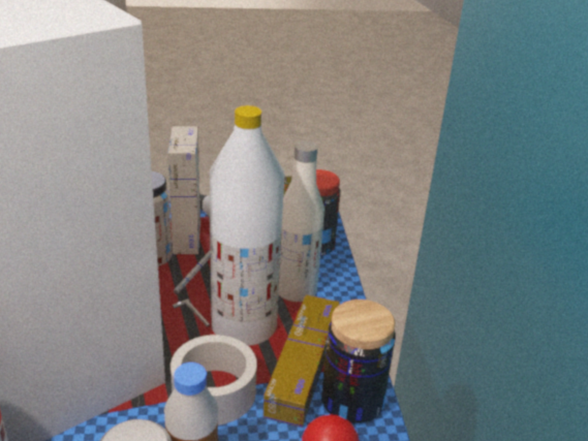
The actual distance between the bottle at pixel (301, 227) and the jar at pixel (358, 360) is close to 231 mm.
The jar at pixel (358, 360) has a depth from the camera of 766 mm.
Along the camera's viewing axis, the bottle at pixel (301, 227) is 939 mm out.
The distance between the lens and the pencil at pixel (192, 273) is 1036 mm.
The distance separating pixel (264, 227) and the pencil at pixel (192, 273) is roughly 242 mm.
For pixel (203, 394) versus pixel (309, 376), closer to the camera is pixel (203, 394).
